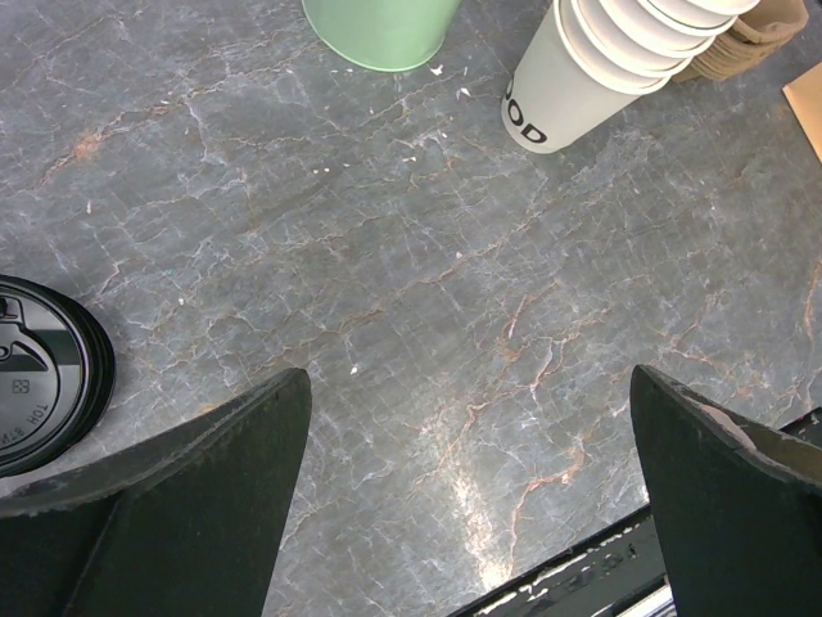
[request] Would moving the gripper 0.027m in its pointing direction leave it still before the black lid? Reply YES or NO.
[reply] YES
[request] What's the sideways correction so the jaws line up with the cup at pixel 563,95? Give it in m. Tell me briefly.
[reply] Around 0.059m to the right.
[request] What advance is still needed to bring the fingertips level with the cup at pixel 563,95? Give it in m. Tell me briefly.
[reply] 0.245m ahead.
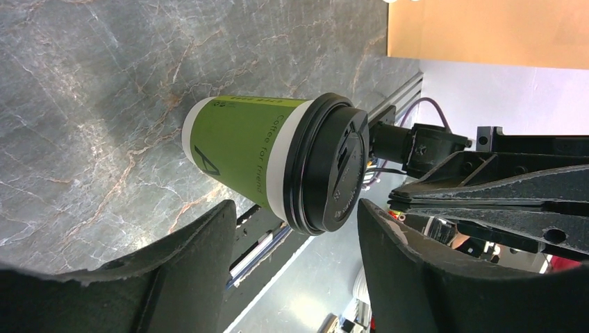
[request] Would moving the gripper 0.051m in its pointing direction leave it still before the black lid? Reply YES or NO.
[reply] NO
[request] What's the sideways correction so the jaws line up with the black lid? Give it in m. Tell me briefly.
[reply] Around 0.017m to the right.
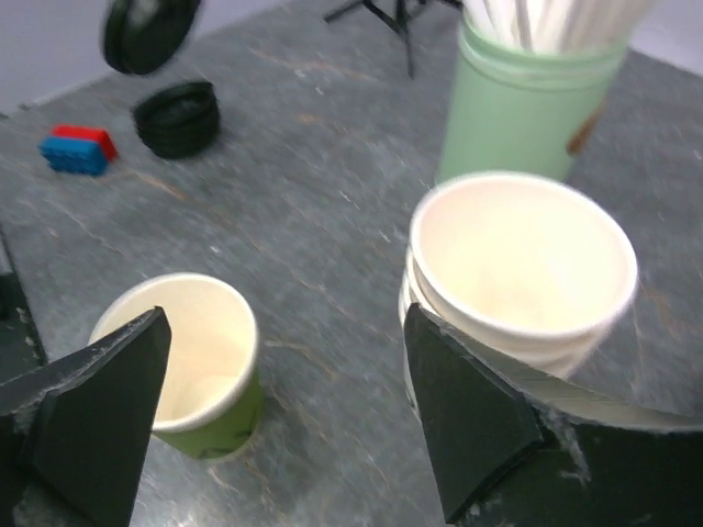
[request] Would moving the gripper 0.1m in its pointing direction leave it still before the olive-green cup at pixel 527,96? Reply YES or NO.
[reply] YES
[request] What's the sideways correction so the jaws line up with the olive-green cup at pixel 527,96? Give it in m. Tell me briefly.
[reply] Around 0.158m to the right.
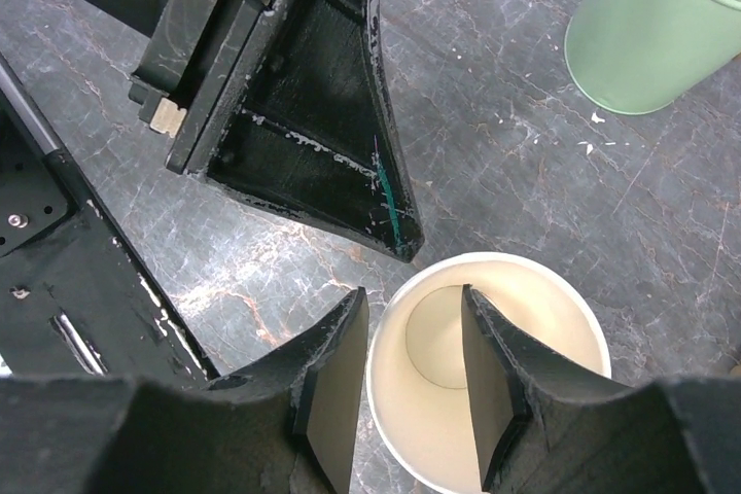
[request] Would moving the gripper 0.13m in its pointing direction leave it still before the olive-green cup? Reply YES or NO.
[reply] YES
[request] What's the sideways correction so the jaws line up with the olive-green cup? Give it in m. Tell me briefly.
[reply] Around 0.141m to the right.
